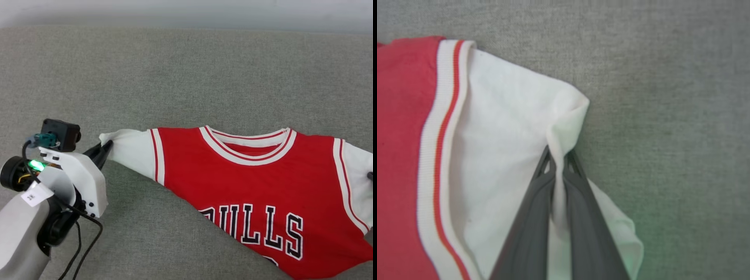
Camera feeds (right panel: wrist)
distance camera the garment @ [496, 128]
I need it in meters. Digits only. 0.094
Estimate the camera's range to the spot at pixel [469, 69]. I need it in meters. Digits only. 0.094
Find the real distance, not the image one, between the spot at pixel [731, 140] and the garment @ [496, 128]. I need it in meters. Digits only. 0.112
How far from the camera would you say the spot at pixel [735, 155] is in meters? Digits only. 0.088
How far from the camera would you say the spot at pixel [731, 140] is in meters? Digits only. 0.088
does the spot at pixel [497, 172] sit further than 0.2 meters away from the lens No.
